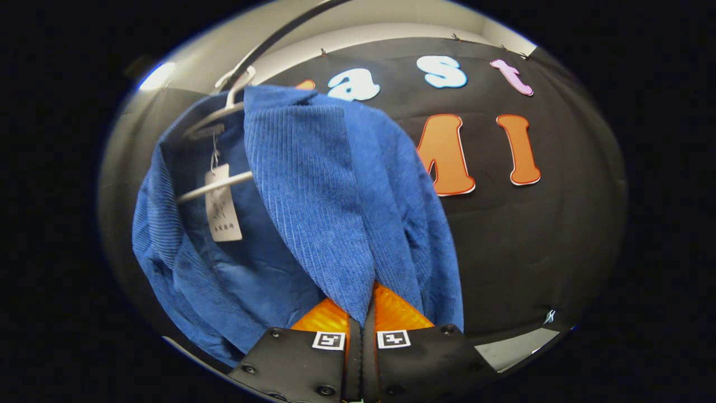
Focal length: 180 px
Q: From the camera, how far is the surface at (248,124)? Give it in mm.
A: 87 mm
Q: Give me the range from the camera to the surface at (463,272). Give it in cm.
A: 56.2 cm
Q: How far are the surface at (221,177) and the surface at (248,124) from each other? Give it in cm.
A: 10.1 cm
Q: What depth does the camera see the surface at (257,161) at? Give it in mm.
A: 90 mm
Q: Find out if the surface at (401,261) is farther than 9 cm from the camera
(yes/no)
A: Yes
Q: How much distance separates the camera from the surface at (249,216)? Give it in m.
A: 0.161 m
